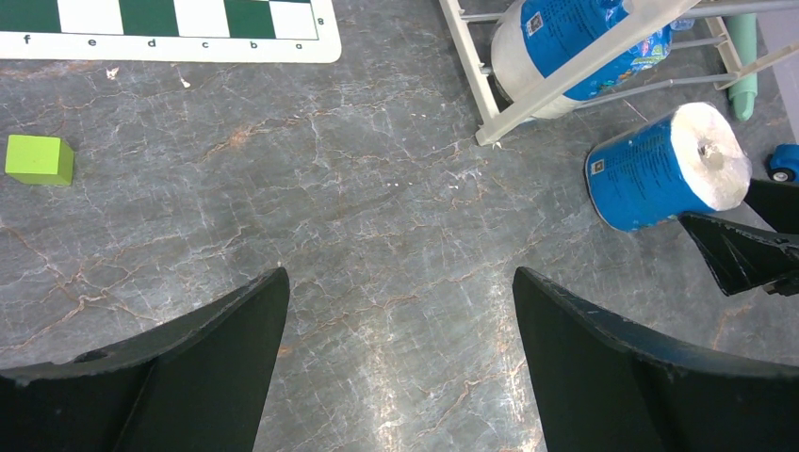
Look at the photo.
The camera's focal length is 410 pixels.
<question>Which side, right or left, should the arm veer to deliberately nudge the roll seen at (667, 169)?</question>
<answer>right</answer>
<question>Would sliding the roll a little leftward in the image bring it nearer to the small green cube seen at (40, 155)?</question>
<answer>yes</answer>
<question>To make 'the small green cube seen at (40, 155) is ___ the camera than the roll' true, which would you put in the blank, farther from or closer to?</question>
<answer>closer to</answer>
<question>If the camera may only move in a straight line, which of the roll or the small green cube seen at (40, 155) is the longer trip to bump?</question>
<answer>the roll</answer>
